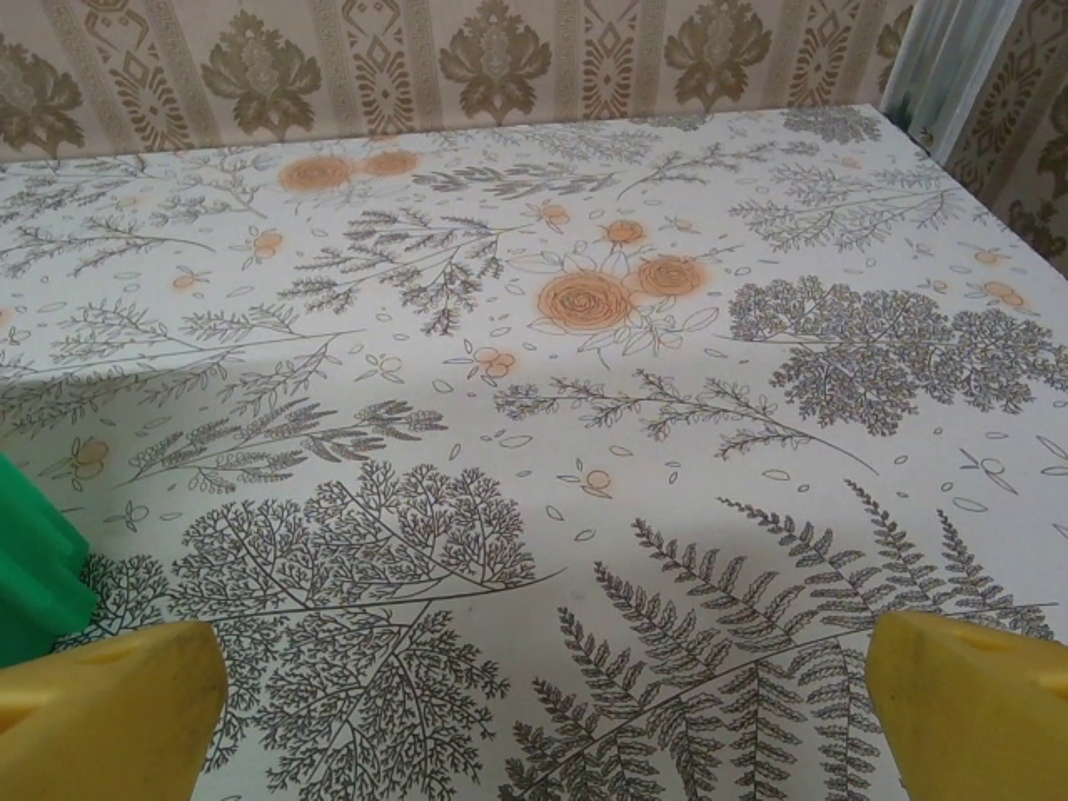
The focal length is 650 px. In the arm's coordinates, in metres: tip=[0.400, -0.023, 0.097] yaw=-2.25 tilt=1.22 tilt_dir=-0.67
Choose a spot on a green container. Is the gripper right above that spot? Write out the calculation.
Green container: at (45, 604)
Going straight down, the gripper lands at: (553, 800)
Error right in the image ~ -0.127 m
Error up in the image ~ 0.039 m
Image right, in the arm's axes = (cos(yaw), sin(yaw)) = (cos(-2.25), sin(-2.25)) = (-0.628, -0.778)
Image up, in the arm's axes = (-sin(yaw), cos(yaw)) = (0.778, -0.628)
Move = error right * image right + error up * image up = -0.127 * (-0.628, -0.778) + 0.039 * (0.778, -0.628) = (0.110, 0.074) m
Goal = tip + move = (0.400, -0.023) + (0.110, 0.074) = (0.510, 0.051) m
Length of the move = sqrt(0.110**2 + 0.074**2) = 0.133 m
Lined up (within 0.02 m)? 0.133 >= 0.02, so no
